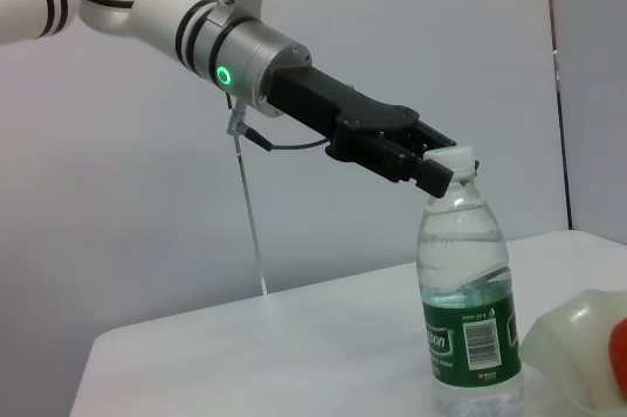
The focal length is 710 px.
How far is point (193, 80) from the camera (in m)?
0.799
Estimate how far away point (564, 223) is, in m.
0.926
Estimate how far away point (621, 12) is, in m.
0.750
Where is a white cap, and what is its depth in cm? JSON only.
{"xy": [456, 159], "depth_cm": 44.4}
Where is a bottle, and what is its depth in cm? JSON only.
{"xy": [462, 250], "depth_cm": 44.8}
